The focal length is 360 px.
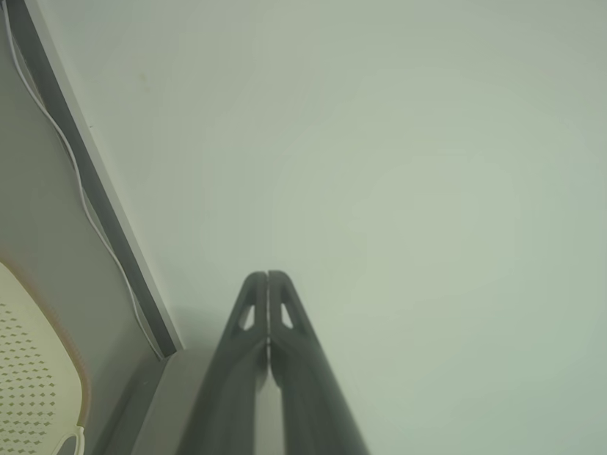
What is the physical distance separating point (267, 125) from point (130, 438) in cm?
66.0

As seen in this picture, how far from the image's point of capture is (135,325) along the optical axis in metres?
0.877

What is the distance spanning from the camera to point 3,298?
1.326 ft

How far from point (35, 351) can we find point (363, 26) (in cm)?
70.3

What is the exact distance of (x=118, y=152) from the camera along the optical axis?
2.429 ft

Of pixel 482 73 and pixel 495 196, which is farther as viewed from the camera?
pixel 495 196

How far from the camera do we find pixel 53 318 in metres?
0.428

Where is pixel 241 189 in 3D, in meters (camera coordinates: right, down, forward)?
(-0.129, -0.080, 0.763)

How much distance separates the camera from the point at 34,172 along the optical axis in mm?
629

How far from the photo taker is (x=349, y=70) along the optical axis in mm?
650

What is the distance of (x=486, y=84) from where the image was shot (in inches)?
25.54

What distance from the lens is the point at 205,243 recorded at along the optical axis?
0.830 m

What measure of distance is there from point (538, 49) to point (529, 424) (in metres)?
0.981

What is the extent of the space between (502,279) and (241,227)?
1.944 ft

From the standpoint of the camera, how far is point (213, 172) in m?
0.749

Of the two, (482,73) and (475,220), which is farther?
(475,220)

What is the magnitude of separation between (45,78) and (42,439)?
0.638 m

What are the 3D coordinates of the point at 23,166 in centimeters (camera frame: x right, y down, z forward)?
(-49.9, -11.2, 60.5)

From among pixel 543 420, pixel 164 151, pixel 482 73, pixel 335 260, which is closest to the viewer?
pixel 482 73

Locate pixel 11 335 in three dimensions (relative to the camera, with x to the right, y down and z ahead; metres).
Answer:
(-0.391, 0.143, 0.436)

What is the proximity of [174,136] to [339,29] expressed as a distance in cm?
36.3

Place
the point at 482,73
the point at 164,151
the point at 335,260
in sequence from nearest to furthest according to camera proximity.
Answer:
the point at 482,73
the point at 164,151
the point at 335,260

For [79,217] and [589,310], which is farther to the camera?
[589,310]
